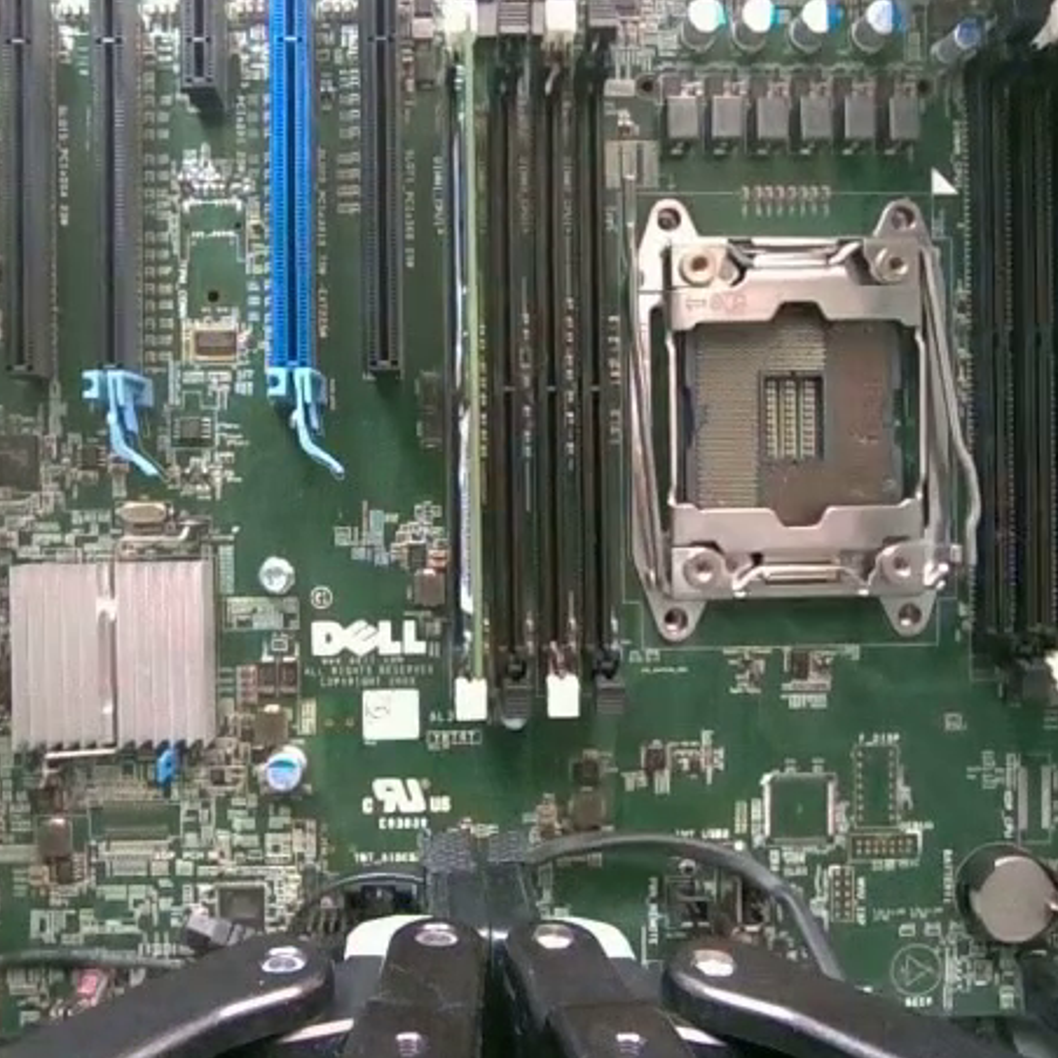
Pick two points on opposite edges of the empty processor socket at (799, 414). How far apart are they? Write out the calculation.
Real size ≈ 8.3 cm
Edge pixels: (797, 240), (803, 595)
Apparent size = √((803 - 797)² + (595 - 240)²) = 355 px
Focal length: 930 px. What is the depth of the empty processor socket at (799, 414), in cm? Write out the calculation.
Distance from the camera = focal length · real size / apparent size = 930 · 8.3 / 355 = 21.7 cm
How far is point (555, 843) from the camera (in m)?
0.212
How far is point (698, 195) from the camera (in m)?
0.218
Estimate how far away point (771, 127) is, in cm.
21.2
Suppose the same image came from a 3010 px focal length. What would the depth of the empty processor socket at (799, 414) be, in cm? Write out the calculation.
Distance from the camera = focal length · real size / apparent size = 3010 · 8.3 / 355 = 70.4 cm
